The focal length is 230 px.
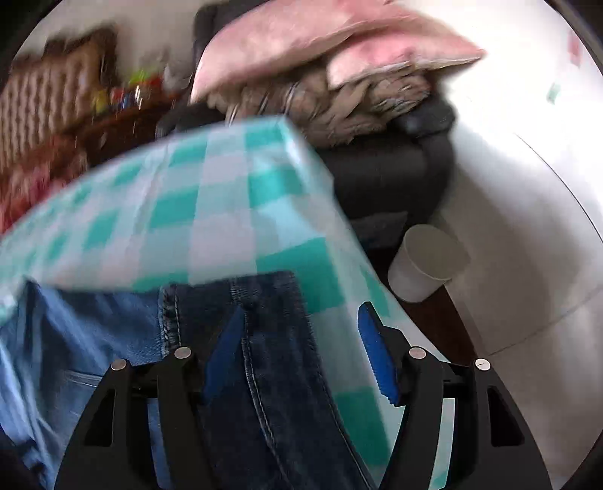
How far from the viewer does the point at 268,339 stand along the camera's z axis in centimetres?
11.6

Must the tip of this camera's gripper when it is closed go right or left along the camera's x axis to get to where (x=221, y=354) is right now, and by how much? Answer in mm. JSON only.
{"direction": "left", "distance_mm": 34}

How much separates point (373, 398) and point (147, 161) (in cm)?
41.3

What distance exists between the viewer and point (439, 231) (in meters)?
0.76

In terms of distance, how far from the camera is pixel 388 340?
0.281ft

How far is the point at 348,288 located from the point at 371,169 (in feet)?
1.59

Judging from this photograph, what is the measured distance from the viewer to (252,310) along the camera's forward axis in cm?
12.5

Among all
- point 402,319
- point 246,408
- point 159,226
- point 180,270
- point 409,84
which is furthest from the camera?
point 409,84

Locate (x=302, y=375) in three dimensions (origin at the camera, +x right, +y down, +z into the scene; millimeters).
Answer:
(-1, 65, 108)

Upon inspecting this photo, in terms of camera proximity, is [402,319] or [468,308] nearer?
[402,319]

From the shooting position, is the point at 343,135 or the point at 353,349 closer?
the point at 353,349

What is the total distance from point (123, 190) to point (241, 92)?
0.35 metres

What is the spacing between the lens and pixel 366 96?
492 mm

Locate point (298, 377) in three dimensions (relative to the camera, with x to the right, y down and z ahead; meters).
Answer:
(-0.002, 0.065, 0.107)

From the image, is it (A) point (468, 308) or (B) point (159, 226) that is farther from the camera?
(A) point (468, 308)

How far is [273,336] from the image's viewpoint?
0.384ft

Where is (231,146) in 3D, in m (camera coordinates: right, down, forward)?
(-0.100, -0.145, 0.292)

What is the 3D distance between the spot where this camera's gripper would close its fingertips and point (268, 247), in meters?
0.08

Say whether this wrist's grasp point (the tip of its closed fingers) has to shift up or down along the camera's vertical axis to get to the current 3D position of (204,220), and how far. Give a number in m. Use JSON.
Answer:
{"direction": "up", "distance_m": 0.066}

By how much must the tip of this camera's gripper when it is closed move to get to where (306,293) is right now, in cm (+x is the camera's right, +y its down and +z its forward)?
(0.1, -0.6, 3.2)

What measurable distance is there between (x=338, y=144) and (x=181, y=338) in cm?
56.9

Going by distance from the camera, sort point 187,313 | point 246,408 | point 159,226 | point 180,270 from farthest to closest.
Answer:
point 159,226, point 180,270, point 187,313, point 246,408

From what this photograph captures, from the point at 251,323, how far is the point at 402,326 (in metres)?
0.19

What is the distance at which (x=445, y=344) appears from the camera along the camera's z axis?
723 mm

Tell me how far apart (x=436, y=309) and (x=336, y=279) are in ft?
2.77

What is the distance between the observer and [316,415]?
3.77 inches

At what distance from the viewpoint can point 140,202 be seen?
0.23m
